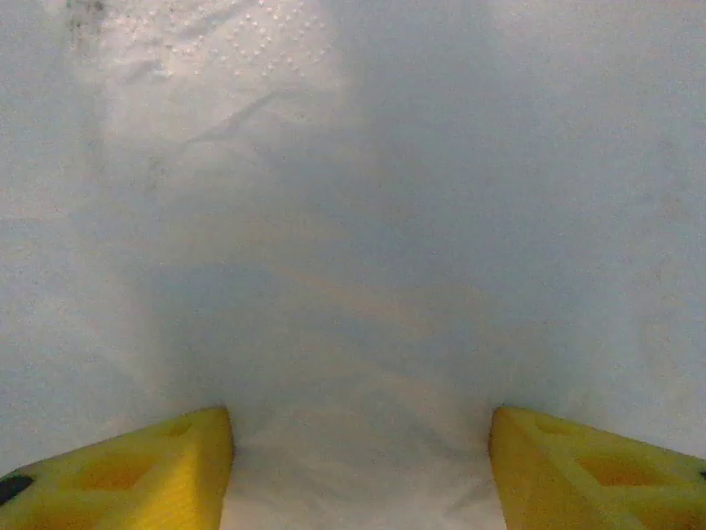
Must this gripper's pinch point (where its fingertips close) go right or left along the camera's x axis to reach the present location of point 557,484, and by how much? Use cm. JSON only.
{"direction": "right", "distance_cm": 2.9}

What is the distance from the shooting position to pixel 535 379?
0.280 ft

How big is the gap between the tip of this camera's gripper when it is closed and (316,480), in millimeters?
14

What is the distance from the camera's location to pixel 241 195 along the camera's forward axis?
83 mm

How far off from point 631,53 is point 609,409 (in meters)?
0.068

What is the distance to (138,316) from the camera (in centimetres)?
8.5

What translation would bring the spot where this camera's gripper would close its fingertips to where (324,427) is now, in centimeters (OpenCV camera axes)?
(-0.7, -0.2, -0.5)

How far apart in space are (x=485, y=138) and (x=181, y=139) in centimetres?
5.8

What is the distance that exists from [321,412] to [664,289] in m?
0.071

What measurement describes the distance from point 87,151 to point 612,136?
0.100m

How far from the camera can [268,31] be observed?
7.9 cm

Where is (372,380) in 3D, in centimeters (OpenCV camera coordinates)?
(0.4, 2.2, 8.6)

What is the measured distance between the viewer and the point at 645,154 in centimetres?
8.0

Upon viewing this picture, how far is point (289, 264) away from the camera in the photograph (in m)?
0.084

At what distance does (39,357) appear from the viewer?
85 millimetres

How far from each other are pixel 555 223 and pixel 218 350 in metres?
0.070

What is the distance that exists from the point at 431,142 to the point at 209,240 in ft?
0.153

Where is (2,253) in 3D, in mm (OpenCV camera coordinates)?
(-70, -3, 85)

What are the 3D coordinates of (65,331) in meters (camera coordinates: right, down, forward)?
(-0.058, 0.012, 0.085)

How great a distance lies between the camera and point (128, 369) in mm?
86

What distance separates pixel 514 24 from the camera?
3.11 inches
